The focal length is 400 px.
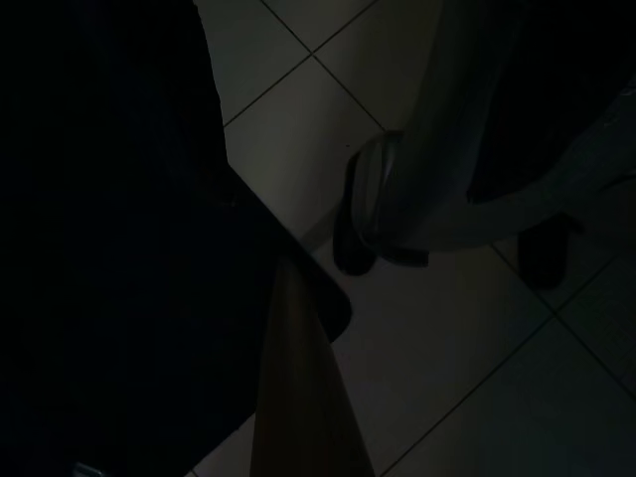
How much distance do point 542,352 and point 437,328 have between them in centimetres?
15.8

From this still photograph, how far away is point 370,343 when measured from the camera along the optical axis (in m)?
0.59

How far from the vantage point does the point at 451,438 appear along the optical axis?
58.1cm

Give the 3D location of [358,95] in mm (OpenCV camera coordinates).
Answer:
(66, -247, 636)

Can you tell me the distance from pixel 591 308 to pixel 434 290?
0.777ft

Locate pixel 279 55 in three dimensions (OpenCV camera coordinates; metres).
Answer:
(-0.062, -0.318, 0.647)

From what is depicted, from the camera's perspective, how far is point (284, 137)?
0.63 meters

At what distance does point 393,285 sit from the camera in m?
0.60

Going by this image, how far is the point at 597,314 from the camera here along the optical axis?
0.59 metres

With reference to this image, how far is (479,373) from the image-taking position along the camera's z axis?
1.927 feet

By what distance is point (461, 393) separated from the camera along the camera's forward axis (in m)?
0.59

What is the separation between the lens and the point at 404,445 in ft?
1.91

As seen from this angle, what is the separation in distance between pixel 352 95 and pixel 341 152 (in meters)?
0.10

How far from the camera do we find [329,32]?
2.132ft

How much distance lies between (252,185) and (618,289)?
0.58m

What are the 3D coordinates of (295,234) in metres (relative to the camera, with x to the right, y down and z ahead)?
(-0.034, -0.022, 0.612)

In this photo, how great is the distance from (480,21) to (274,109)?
1.719 feet

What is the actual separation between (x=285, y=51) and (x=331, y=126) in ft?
0.50
